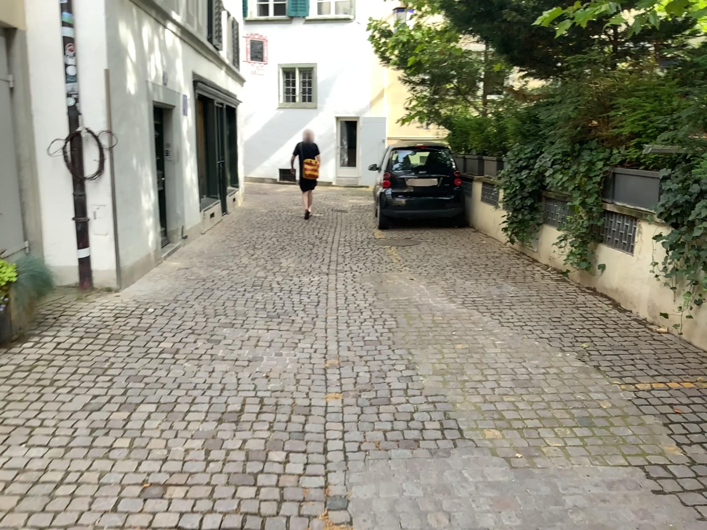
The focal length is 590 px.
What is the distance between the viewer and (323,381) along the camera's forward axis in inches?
147

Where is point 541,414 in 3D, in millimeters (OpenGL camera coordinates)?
(1071, -823, -3271)

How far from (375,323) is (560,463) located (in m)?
2.36

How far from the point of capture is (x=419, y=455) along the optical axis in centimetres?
286

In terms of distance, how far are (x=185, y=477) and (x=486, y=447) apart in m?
1.44

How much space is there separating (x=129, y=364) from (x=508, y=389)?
7.99 feet

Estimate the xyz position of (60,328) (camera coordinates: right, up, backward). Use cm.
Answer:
(-220, -48, -453)

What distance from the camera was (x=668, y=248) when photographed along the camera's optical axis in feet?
14.5

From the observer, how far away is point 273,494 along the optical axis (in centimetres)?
252

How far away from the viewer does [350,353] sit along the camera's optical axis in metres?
4.24

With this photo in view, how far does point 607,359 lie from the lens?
4.10 m

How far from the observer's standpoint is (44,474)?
261 centimetres

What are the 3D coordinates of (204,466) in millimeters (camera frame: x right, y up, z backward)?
(-659, -925, -2719)

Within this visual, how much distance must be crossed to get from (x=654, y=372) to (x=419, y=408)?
5.49 ft

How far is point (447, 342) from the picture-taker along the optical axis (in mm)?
4465

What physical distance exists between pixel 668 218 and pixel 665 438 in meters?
2.05

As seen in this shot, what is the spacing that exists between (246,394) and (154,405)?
52cm

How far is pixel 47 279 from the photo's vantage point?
443 cm
